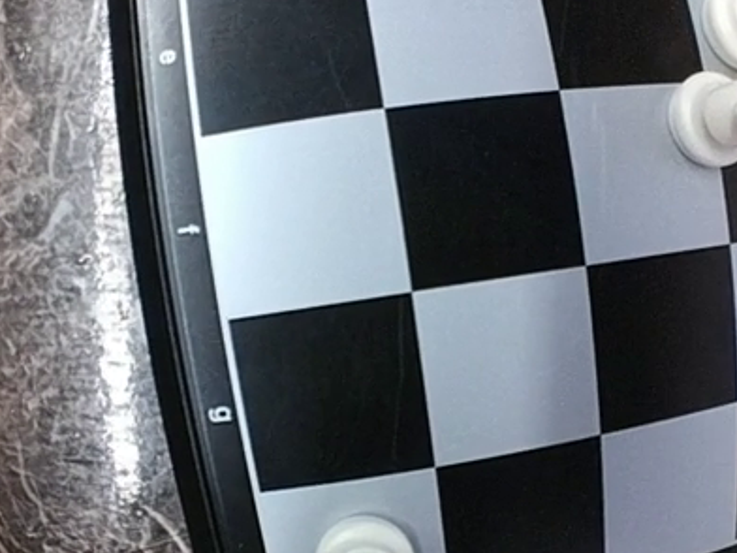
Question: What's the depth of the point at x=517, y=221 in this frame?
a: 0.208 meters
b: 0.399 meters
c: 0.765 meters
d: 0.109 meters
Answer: d

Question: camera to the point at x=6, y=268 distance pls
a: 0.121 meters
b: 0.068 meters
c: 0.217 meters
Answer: a

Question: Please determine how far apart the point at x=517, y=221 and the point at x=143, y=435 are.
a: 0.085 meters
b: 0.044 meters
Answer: a

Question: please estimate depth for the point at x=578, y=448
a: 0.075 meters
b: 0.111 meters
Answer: b

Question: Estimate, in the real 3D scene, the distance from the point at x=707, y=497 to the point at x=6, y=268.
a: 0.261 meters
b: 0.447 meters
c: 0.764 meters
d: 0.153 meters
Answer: d

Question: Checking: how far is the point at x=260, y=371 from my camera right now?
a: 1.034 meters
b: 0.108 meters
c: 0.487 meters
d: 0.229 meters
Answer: b

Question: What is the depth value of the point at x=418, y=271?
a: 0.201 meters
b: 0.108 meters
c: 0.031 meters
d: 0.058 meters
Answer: b

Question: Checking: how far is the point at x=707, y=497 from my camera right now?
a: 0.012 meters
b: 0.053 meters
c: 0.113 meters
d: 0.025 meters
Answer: c

